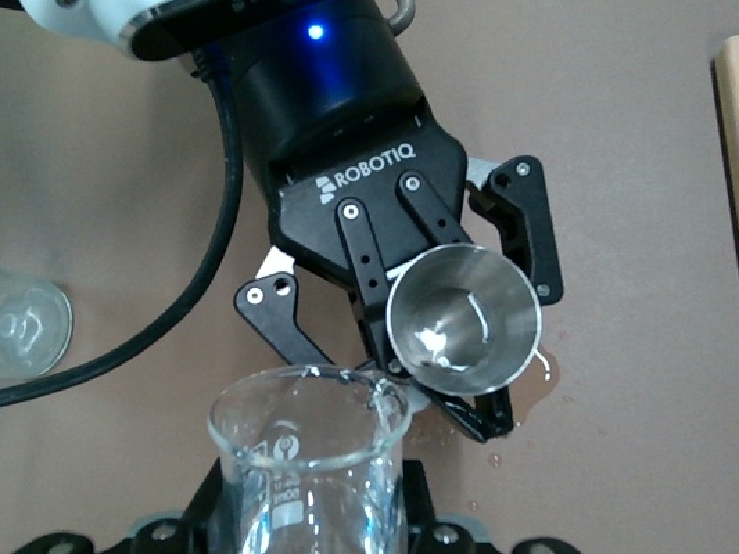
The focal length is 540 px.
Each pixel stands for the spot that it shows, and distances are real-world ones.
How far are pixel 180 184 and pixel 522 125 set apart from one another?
0.229 meters

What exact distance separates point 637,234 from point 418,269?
0.636ft

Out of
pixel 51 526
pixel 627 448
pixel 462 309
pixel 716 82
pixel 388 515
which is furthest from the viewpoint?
pixel 51 526

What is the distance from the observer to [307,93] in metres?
0.167

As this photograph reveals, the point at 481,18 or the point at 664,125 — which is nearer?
the point at 664,125

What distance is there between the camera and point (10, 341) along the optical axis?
31.9 centimetres

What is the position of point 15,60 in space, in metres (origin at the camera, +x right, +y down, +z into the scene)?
(-0.286, -0.176, 0.429)

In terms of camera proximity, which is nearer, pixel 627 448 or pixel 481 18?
pixel 627 448

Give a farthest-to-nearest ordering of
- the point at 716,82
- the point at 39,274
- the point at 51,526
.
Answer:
the point at 39,274, the point at 51,526, the point at 716,82

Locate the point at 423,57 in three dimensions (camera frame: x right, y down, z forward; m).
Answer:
(0.035, -0.143, 0.355)

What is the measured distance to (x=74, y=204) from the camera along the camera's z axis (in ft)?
1.266

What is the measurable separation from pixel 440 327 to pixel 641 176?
0.200m

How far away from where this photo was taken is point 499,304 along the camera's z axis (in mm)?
170

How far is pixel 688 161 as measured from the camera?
306mm

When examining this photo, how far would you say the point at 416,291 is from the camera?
17.3 cm

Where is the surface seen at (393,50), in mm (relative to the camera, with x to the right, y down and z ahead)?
(8, -74, 177)

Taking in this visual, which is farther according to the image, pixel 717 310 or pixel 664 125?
pixel 664 125

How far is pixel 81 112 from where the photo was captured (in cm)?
40.3

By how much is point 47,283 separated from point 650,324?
0.379 m

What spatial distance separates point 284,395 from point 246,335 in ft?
0.636

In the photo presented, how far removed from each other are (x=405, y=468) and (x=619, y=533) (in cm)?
19.0

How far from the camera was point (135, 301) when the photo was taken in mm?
358

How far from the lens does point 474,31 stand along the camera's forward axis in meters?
0.351
